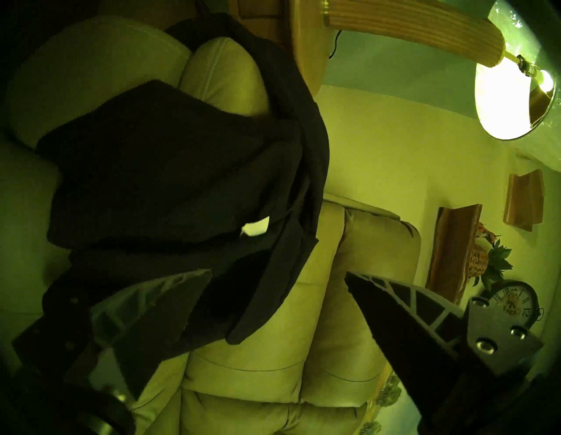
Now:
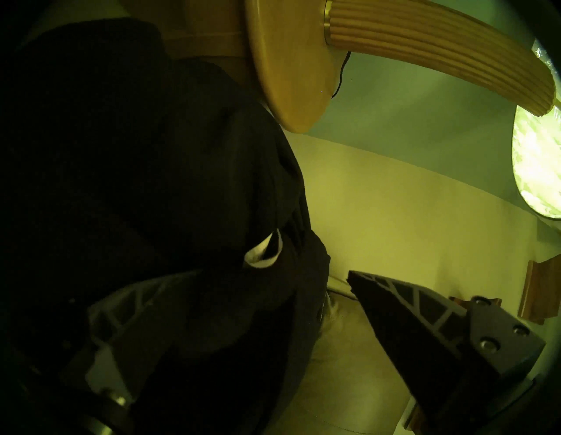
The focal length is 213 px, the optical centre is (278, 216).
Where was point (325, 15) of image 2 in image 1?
[324, 6]
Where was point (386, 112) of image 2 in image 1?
[371, 55]
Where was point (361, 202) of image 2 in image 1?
[358, 137]
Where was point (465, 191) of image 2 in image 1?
[448, 117]
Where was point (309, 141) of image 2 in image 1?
hidden
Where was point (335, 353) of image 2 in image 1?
[356, 246]
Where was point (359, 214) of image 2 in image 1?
[358, 149]
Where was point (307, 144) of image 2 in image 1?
hidden
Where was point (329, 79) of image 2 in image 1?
[327, 47]
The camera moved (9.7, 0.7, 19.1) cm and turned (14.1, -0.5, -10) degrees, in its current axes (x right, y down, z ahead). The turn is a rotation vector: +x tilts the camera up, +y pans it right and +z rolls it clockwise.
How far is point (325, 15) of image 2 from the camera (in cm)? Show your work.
In image 1: (324, 6)
Lens distortion: too large to triangulate
Depth by eye ≈ 30.6 cm
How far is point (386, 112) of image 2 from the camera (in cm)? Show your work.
In image 1: (371, 55)
Lens distortion: too large to triangulate
Depth by eye ≈ 88.2 cm
